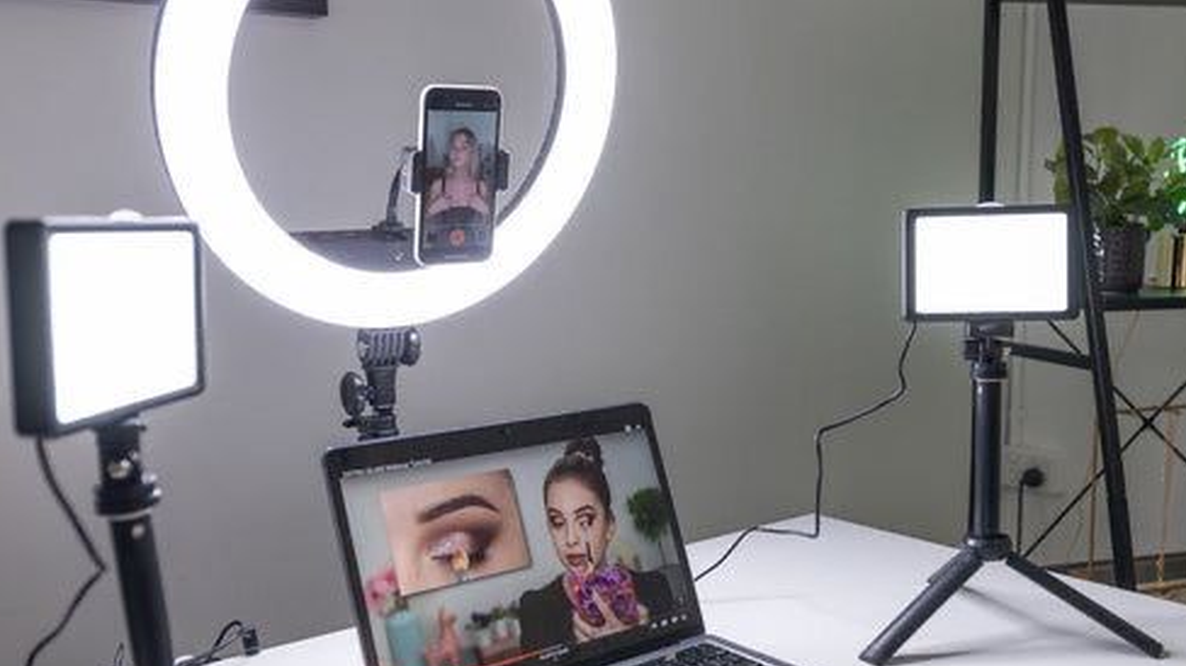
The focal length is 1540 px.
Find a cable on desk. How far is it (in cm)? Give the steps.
Position in the image: (820, 460)
Endpoints: (696, 582), (917, 322)
Size in the image = √((917 - 696)² + (582 - 322)²) = 341 px
True size ≈ 28.4 cm
Depth = focal length × true size / size in the image = 1540 × 28.4 / 341 = 128.3 cm
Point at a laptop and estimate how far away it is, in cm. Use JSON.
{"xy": [562, 635], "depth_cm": 90.1}
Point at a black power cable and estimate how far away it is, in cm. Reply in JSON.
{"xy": [47, 642], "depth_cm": 77.6}
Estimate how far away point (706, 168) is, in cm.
134.0
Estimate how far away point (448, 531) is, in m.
0.878
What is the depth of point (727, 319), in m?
1.373
